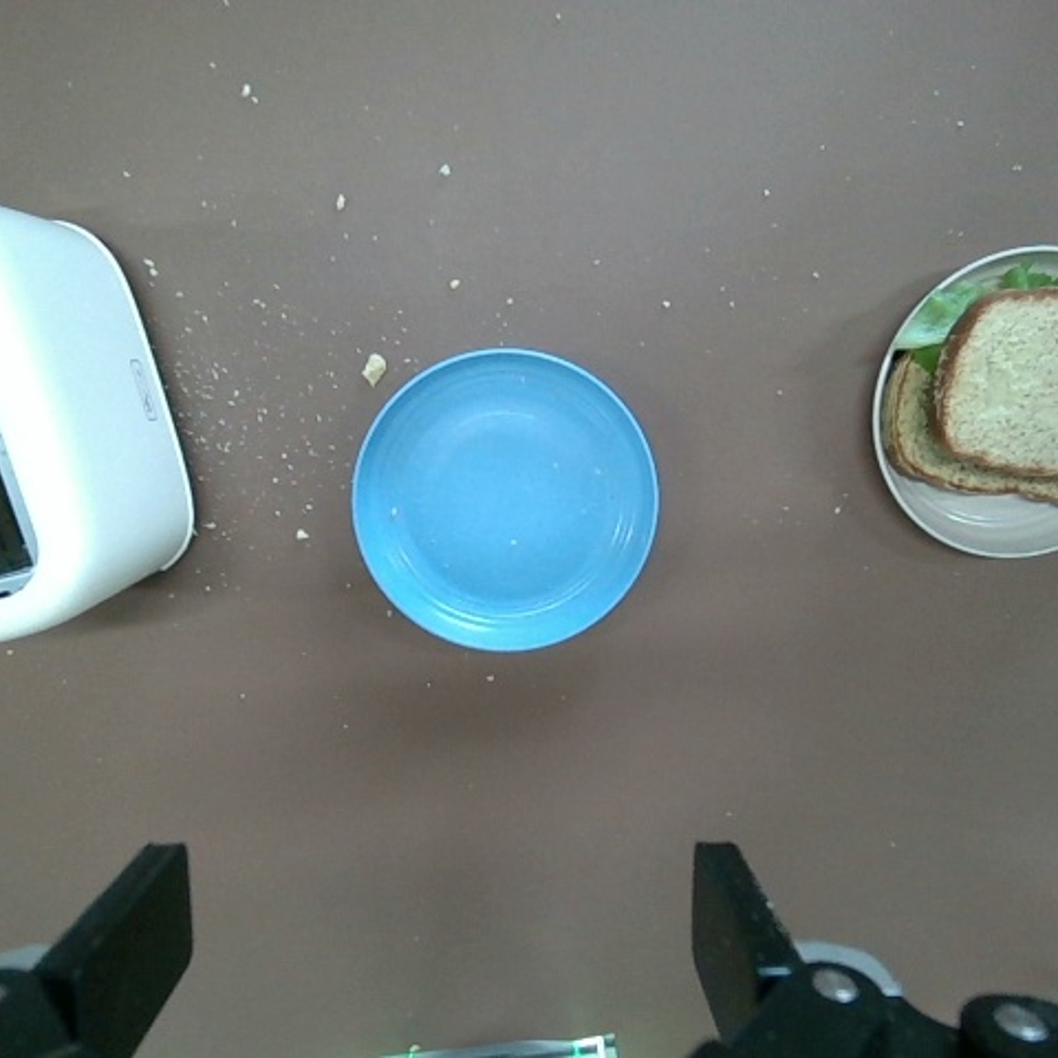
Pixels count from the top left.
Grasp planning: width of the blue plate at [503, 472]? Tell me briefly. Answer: About 7.7 in.
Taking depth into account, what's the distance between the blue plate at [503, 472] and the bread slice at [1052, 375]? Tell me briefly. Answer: Best guess: 13.2 in.
